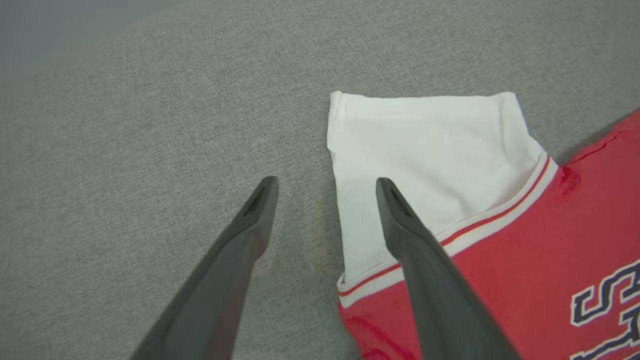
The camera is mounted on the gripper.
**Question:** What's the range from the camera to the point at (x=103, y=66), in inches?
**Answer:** 7.2 inches

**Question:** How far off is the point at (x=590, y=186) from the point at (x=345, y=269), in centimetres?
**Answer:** 17.5 centimetres

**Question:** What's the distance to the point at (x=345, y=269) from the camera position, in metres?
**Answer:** 0.144 metres

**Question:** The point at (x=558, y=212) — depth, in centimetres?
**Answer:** 15.4 centimetres

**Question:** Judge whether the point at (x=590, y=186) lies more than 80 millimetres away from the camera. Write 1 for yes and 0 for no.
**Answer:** 1

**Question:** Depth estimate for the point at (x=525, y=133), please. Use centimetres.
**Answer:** 15.6 centimetres

